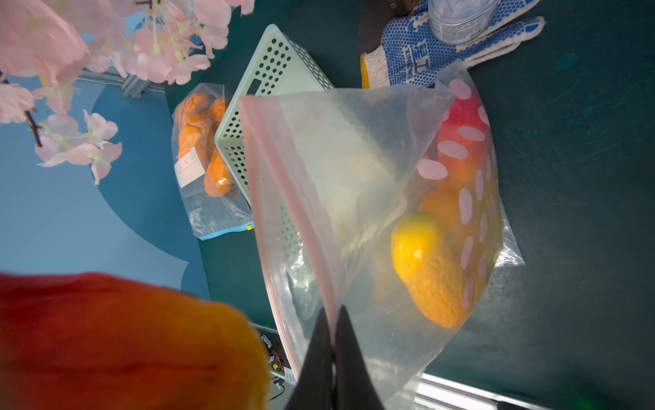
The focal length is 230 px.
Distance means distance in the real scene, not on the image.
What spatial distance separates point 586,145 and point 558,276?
0.147 m

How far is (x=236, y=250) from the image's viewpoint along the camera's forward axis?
0.644m

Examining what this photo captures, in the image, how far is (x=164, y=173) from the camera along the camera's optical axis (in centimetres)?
73.9

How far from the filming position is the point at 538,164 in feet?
0.901

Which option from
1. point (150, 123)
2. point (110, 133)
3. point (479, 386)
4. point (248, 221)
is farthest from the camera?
point (150, 123)

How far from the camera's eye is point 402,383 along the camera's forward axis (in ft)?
0.400

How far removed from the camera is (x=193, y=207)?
56.8cm

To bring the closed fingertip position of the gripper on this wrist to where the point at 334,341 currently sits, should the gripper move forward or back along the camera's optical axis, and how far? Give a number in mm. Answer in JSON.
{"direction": "back", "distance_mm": 21}

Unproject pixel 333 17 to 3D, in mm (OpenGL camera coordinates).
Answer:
(10, 271, -384)

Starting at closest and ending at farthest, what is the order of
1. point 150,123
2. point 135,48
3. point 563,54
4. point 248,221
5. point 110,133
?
point 135,48 → point 110,133 → point 563,54 → point 248,221 → point 150,123

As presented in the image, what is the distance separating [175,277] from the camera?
0.727 meters

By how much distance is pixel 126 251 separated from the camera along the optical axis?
65.3 cm

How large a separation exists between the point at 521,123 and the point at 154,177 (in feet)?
2.938

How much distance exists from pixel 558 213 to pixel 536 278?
3.27 inches

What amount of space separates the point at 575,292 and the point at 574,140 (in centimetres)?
16.9

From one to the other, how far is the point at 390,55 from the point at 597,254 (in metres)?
0.337

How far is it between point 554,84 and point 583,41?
41 millimetres

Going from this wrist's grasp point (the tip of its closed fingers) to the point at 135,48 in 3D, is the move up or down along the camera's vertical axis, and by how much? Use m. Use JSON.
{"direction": "up", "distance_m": 0.158}

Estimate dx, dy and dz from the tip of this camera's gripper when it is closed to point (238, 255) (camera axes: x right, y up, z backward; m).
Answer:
(-0.249, -0.113, -0.546)

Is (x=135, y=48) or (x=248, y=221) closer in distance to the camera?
(x=135, y=48)

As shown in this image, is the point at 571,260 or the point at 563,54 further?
the point at 571,260

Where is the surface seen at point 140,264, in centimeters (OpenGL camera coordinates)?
(-54.8, -19.7, -67.0)

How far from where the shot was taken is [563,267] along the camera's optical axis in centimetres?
27.7

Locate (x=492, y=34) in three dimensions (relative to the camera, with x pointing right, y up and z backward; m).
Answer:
(0.200, 0.177, -0.277)

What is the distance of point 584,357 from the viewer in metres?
0.278

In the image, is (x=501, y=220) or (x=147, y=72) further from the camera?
(x=501, y=220)

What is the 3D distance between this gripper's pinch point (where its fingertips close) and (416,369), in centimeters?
7.3
